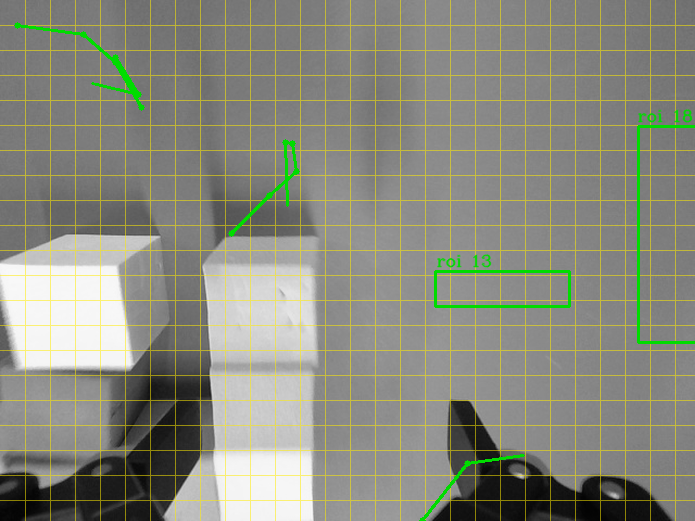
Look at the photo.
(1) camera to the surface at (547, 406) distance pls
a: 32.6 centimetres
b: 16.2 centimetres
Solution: a
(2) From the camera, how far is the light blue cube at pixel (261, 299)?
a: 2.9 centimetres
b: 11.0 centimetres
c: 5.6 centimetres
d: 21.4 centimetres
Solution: d
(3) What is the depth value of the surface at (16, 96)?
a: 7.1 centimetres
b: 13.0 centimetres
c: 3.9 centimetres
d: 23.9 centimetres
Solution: d
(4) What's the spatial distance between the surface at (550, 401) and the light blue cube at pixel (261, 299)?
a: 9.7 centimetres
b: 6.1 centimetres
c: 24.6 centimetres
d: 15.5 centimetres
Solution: c
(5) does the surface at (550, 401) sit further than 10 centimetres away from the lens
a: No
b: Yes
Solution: b
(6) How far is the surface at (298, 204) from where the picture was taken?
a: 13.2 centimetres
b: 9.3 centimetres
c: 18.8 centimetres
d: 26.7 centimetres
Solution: d
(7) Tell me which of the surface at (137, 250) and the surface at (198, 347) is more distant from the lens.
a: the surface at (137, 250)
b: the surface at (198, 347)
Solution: b
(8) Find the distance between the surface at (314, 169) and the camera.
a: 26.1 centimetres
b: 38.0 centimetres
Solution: a
